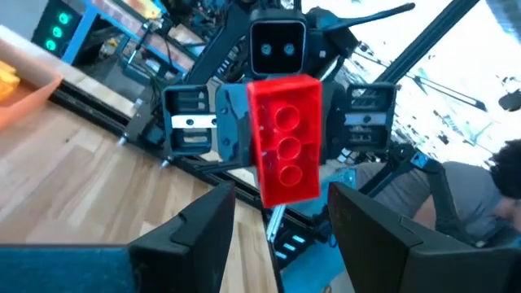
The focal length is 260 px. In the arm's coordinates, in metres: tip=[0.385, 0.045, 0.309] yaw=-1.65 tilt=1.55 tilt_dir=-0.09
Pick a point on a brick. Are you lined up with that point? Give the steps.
Brick: at (284, 138)
Going straight down, the gripper lands: below the image
Error right in the image ~ -0.012 m
Error up in the image ~ 0.017 m
Image right, in the arm's axes = (cos(yaw), sin(yaw)) = (cos(-1.65), sin(-1.65)) = (-0.079, -0.997)
Image up, in the arm's axes = (-sin(yaw), cos(yaw)) = (0.997, -0.079)
Move = error right * image right + error up * image up = -0.012 * (-0.079, -0.997) + 0.017 * (0.997, -0.079) = (0.018, 0.011) m
Goal = tip + move = (0.385, 0.045) + (0.018, 0.011) = (0.403, 0.056) m
Length of the move = sqrt(0.018**2 + 0.011**2) = 0.021 m
Lined up (within 0.02 m)? 0.021 >= 0.02, so no
